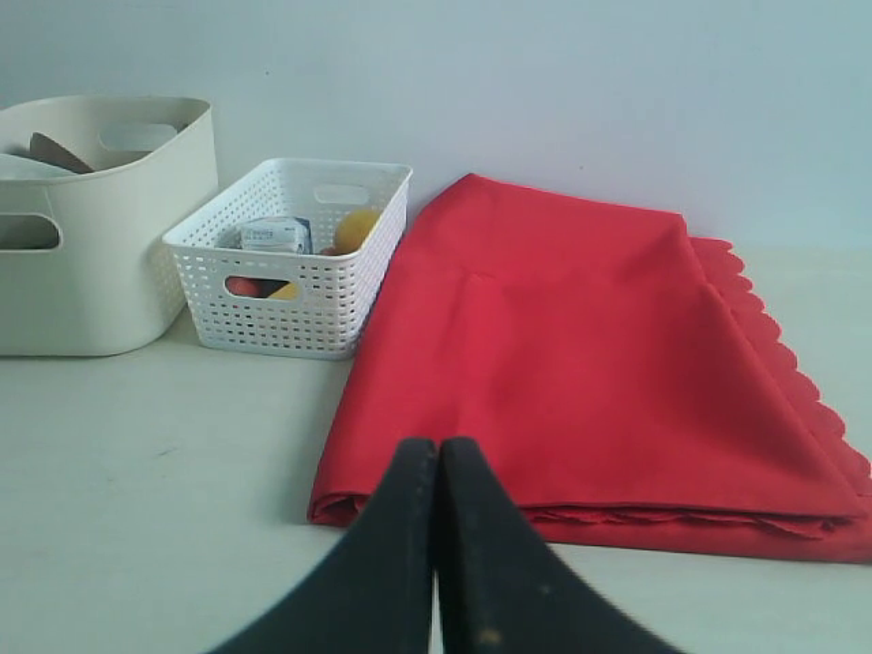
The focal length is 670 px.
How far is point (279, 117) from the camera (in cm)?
65.7
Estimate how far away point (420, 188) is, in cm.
68.1
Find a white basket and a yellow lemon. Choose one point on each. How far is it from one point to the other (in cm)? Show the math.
White basket: pixel (316, 326), depth ≈ 48.8 cm
Yellow lemon: pixel (349, 235), depth ≈ 59.7 cm
Difference in the image plane ≈ 7.8 cm
Depth difference = 59.7 - 48.8 = 10.9 cm
Total distance = sqrt(difference in the image plane^2 + depth difference^2) = sqrt(7.8^2 + 10.9^2) = 13.4 cm
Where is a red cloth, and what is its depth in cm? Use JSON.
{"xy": [567, 333], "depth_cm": 52.0}
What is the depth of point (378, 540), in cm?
8.2
